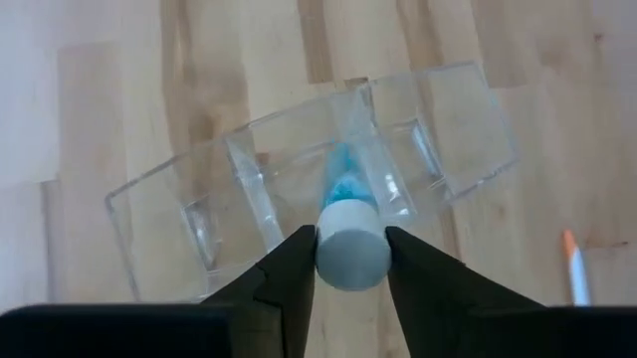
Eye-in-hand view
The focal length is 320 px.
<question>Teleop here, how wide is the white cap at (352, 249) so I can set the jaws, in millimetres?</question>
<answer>20 millimetres</answer>
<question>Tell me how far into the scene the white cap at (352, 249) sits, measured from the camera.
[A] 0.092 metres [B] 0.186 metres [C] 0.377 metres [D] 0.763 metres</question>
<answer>A</answer>
